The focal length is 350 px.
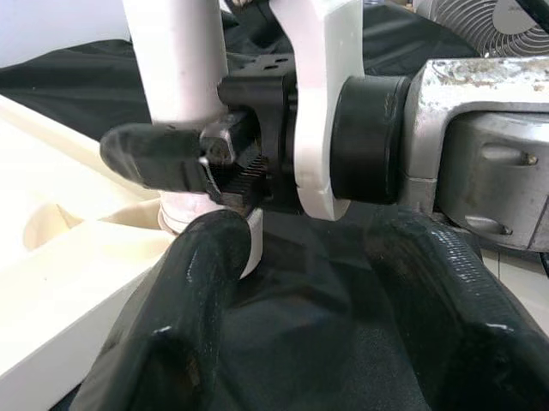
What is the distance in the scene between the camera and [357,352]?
0.590 feet

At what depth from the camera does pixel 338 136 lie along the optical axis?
4.16 inches

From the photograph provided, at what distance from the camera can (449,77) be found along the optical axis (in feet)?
0.295

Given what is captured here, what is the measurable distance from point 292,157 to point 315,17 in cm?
4.1

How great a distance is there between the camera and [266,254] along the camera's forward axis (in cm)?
23.1

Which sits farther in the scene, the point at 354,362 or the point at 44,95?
the point at 44,95

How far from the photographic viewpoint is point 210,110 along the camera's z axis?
13.5cm

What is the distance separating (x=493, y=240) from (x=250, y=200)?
2.98 inches

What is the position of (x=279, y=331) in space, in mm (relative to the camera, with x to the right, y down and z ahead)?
(2, 69, 189)

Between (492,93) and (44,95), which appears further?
(44,95)

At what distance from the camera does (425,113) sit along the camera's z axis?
91mm

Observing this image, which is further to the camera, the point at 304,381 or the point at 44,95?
the point at 44,95

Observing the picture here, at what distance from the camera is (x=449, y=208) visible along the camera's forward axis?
10.0 cm

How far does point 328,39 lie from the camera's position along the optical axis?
0.312 ft

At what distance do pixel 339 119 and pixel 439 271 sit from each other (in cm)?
5.7

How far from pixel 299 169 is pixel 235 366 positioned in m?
0.115

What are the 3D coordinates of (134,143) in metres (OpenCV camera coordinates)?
(-0.053, -0.023, 0.131)
